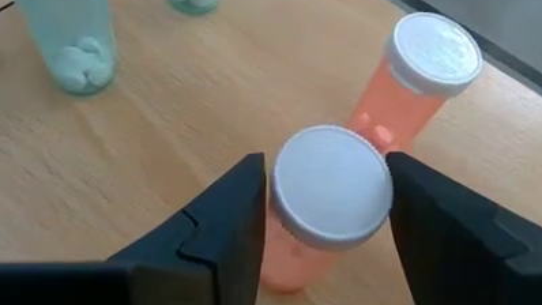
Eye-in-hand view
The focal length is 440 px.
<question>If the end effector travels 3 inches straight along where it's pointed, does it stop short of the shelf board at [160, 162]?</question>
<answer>no</answer>
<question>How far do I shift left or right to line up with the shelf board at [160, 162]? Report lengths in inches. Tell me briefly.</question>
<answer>Looks like 2.2 inches to the left.</answer>
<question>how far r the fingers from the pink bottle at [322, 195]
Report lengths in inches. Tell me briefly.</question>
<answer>0.7 inches, roughly.</answer>
